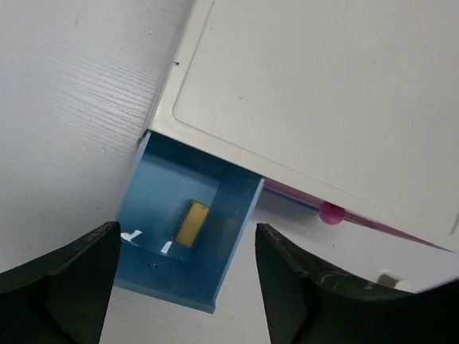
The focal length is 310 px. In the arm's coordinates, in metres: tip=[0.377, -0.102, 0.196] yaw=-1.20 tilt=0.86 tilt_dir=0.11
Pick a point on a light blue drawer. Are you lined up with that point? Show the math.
Light blue drawer: at (174, 175)
Going straight down, the gripper lands at: (156, 208)
Offset right in the picture ~ 0.013 m
Offset up in the picture ~ 0.026 m
Picture right, in the arm's axes = (cos(yaw), sin(yaw)) = (cos(-1.20), sin(-1.20)) = (0.362, -0.932)
Picture up, in the arm's axes = (-sin(yaw), cos(yaw)) = (0.932, 0.362)
Move = offset right * picture right + offset up * picture up = 0.013 * (0.362, -0.932) + 0.026 * (0.932, 0.362) = (0.029, -0.003) m
New position = tip + move = (0.377, -0.102) + (0.029, -0.003) = (0.406, -0.105) m
Distance to move = sqrt(0.029**2 + (-0.003)**2) = 0.029 m
Lined up (within 0.02 m)? 0.029 >= 0.02, so no
